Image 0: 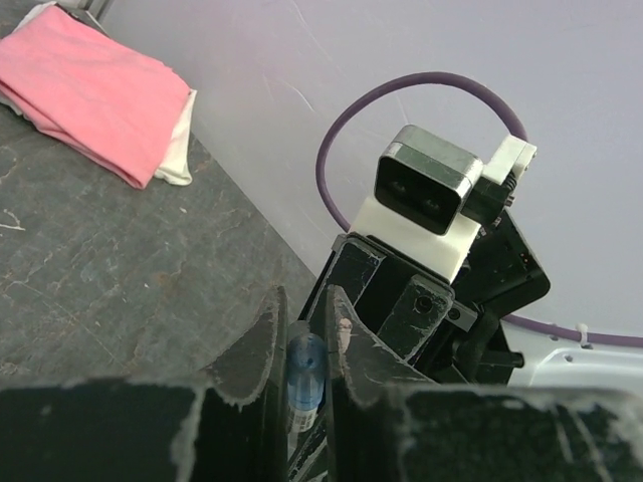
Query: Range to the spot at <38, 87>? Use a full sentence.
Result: The spot at <38, 87> appears at a camera distance of 461 millimetres.
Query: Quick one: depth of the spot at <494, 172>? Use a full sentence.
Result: The distance between the camera and the spot at <494, 172> comes out to 196 millimetres.
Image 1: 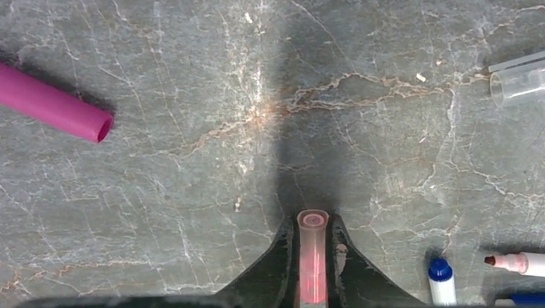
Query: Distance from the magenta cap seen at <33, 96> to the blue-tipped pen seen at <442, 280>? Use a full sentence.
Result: The estimated distance from the magenta cap seen at <33, 96> to the blue-tipped pen seen at <442, 280> is 157 millimetres.
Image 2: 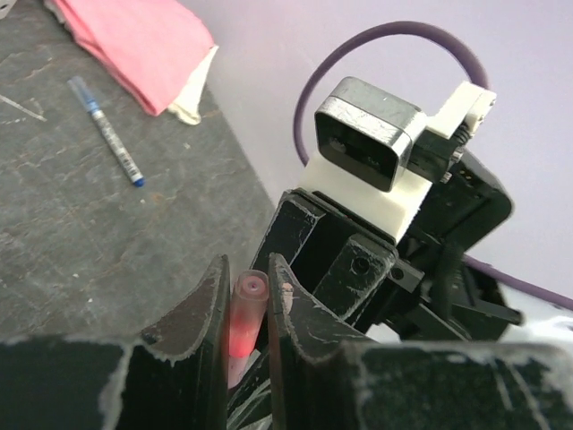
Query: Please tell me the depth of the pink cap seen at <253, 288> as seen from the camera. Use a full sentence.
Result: Along the camera's viewing axis, the pink cap seen at <253, 288> is 126 millimetres out.
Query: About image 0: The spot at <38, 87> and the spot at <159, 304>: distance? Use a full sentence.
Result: The distance separating the spot at <38, 87> and the spot at <159, 304> is roughly 271 millimetres.
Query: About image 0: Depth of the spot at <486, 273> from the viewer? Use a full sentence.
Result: The depth at the spot at <486, 273> is 275 millimetres.
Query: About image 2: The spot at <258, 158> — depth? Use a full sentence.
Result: From where the picture was taken, the spot at <258, 158> is about 692 millimetres away.
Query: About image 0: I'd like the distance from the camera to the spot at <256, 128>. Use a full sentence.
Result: The estimated depth of the spot at <256, 128> from the camera is 700 millimetres.
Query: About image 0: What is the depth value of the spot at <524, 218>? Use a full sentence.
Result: The z-distance from the camera to the spot at <524, 218> is 616 millimetres.
